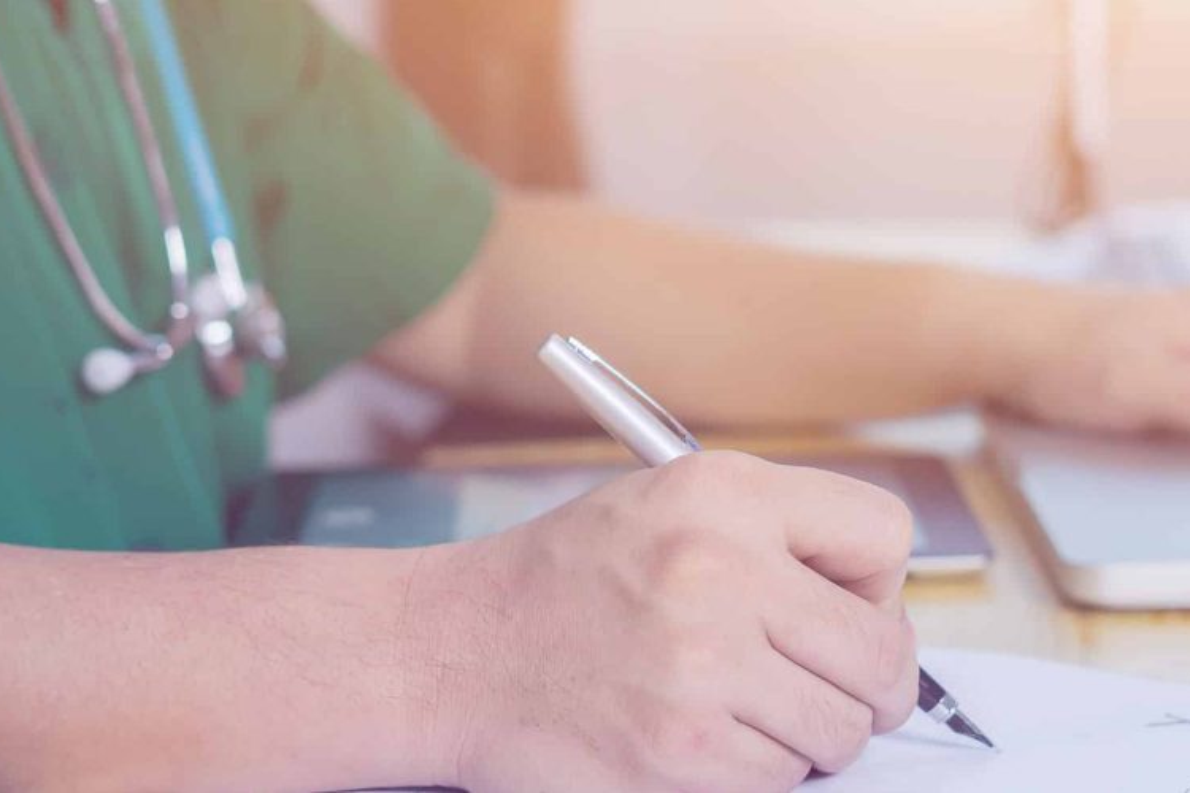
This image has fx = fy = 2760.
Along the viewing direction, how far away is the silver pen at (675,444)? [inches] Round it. 25
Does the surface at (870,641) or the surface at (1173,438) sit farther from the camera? surface at (1173,438)
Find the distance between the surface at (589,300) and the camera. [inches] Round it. 36
